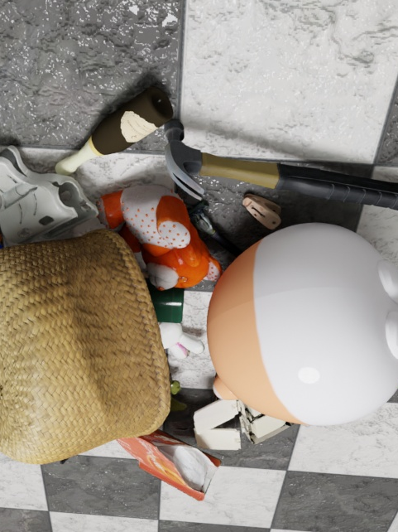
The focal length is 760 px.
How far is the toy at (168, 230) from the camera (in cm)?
102.8
